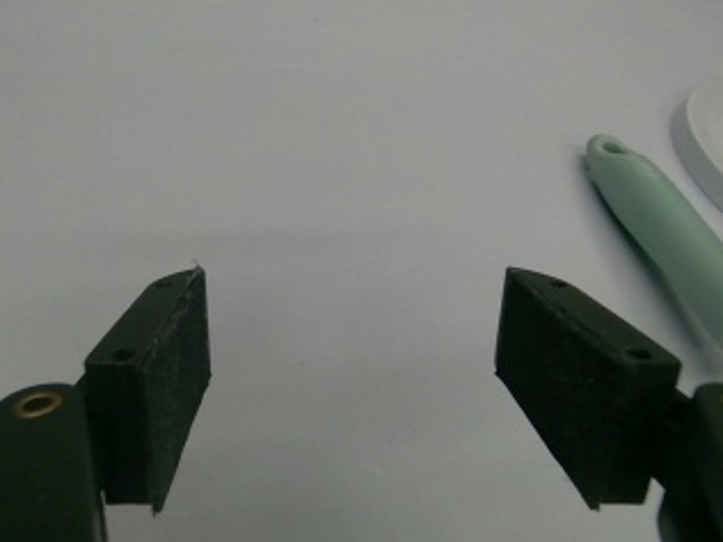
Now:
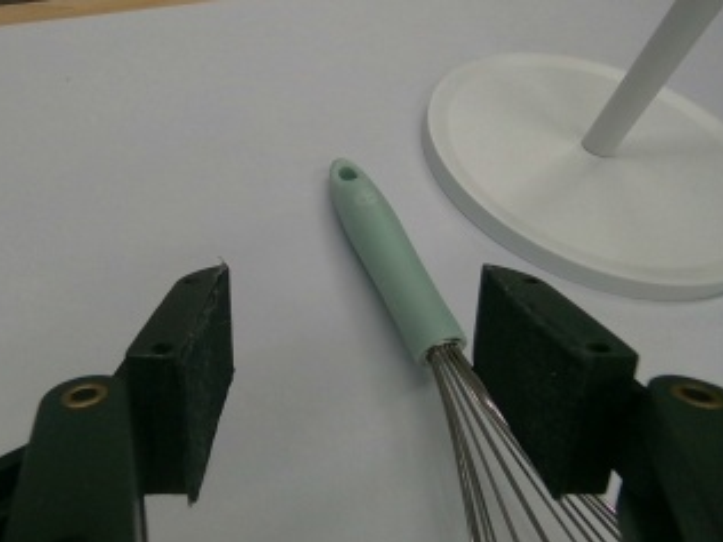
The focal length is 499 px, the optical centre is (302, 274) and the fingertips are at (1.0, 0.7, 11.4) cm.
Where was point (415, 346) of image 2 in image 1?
[719, 324]
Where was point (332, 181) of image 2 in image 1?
[592, 154]
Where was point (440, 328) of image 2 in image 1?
out of view
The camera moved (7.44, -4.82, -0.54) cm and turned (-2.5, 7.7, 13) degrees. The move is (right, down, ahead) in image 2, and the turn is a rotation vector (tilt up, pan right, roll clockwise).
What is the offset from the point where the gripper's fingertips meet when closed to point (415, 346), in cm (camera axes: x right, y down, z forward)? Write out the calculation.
Same point in image 1: (719, 324)
Lens distortion: small
Corrected for the turn = (719, 324) rotated by (2.5, -7.7, -13) degrees = (615, 220)
Parallax in x = 615 − 415 = 200 px
Pixels from centre = 615 − 302 = 313 px
Depth = (focal length × move right − pixels from centre × move ahead) ÷ parallax = (499 × 7.44 − 313 × (-0.54)) ÷ 200 = (3712.56 − (-169.02)) ÷ 200 = 3881.58 ÷ 200 = 19.4 cm
Right of the camera = (x − centre x) × depth ÷ focal length = (415 − 302) × 19.4 ÷ 499 = 4.4 cm
Down from the camera = (y − centre y) × depth ÷ focal length = (346 − 274) × 19.4 ÷ 499 = 2.8 cm
From the fingertips = (right, down, depth) − fingertips = (4.4, 2.8, 19.4) − (1.0, 0.7, 11.4) = (3.4, 2.1, 8.0) cm
Between the fingers? no
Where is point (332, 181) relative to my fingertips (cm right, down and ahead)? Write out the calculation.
Same point in image 1: (592, 154)
Lens distortion: small
Corrected for the turn = (592, 154) rotated by (2.5, -7.7, -13) degrees = (478, 87)
Parallax in x = 478 − 332 = 146 px
Pixels from centre = 478 − 302 = 176 px
Depth = (focal length × move right − pixels from centre × move ahead) ÷ parallax = (499 × 7.44 − 176 × (-0.54)) ÷ 146 = (3712.56 − (-95.04)) ÷ 146 = 3807.6 ÷ 146 = 26.1 cm
Right of the camera = (x − centre x) × depth ÷ focal length = (332 − 302) × 26.1 ÷ 499 = 1.6 cm
Down from the camera = (y − centre y) × depth ÷ focal length = (181 − 274) × 26.1 ÷ 499 = -4.9 cm
From the fingertips = (right, down, depth) − fingertips = (1.6, -4.9, 26.1) − (1.0, 0.7, 11.4) = (0.6, -5.6, 14.7) cm
Between the fingers? no
